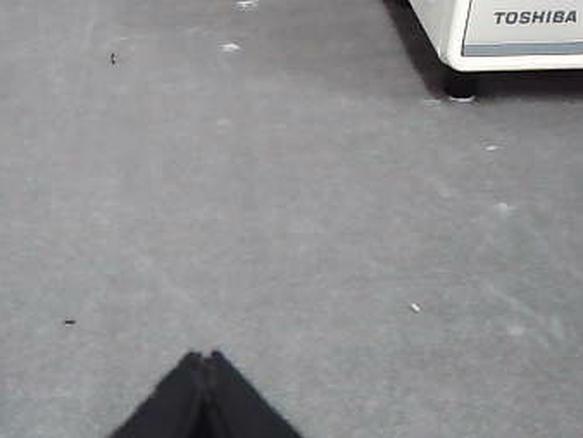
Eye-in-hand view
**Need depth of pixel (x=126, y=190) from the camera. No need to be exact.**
about 371 mm

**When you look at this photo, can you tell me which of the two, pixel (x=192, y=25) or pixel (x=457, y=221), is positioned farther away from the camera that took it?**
pixel (x=192, y=25)

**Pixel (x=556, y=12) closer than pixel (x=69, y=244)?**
no

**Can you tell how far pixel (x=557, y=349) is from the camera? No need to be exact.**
about 297 mm

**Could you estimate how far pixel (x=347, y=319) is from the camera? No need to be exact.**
about 305 mm

